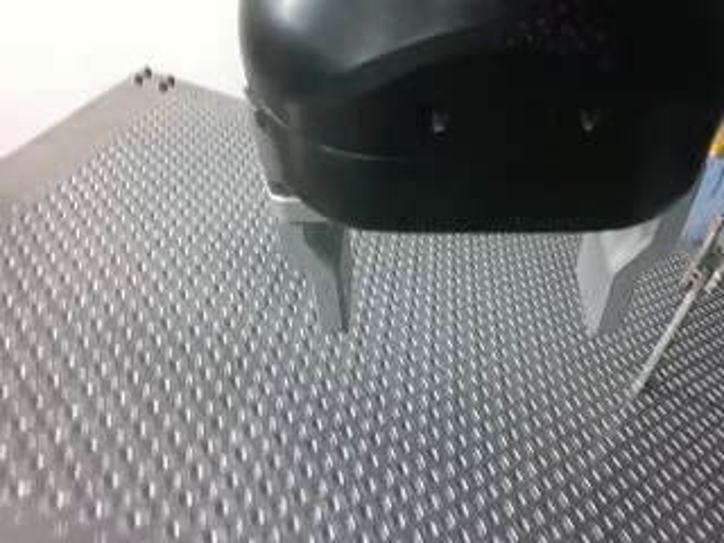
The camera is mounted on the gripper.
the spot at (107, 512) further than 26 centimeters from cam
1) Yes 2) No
1
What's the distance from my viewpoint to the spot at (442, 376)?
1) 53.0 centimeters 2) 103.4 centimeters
1
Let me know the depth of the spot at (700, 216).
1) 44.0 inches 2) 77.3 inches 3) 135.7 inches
1
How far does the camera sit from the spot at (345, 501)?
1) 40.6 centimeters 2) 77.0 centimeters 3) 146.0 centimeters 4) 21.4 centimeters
1
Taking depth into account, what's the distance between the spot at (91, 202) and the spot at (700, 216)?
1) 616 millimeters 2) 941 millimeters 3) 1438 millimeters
2
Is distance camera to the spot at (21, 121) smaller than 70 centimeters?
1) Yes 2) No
2
